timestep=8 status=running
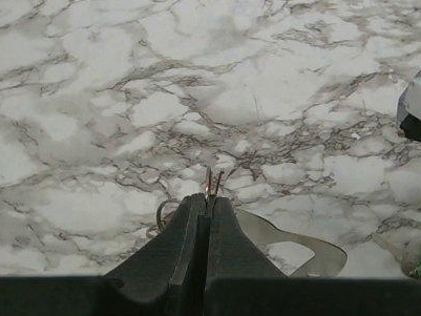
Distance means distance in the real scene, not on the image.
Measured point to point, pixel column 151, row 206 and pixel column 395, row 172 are 9.0 in apart.
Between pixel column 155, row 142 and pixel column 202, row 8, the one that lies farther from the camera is pixel column 202, row 8.
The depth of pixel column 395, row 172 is 14.9 in.
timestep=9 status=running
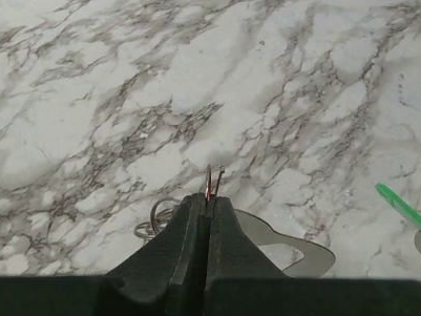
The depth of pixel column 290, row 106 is 17.7 in.
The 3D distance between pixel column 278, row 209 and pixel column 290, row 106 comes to 4.8 in.
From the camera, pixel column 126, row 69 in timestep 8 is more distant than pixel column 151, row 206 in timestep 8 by 3.1 in.
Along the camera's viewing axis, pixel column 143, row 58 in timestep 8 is 18.3 in out.
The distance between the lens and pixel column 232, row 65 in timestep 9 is 18.9 in.
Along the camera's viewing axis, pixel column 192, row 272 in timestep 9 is 3.3 in out.
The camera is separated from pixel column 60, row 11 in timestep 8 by 20.0 in.
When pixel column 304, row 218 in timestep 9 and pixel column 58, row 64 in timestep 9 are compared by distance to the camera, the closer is pixel column 304, row 218 in timestep 9.
